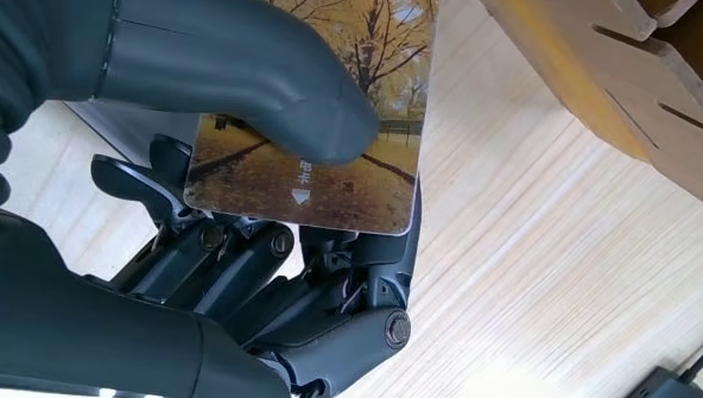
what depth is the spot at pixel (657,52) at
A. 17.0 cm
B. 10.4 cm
B

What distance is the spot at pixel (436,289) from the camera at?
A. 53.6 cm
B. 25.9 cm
B

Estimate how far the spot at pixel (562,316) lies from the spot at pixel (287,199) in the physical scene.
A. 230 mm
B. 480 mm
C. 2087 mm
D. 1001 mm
A

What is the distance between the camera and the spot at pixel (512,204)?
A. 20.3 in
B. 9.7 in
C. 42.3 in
B

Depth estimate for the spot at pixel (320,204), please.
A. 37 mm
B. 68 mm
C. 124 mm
C

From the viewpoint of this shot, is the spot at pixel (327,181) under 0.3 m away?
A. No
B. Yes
B

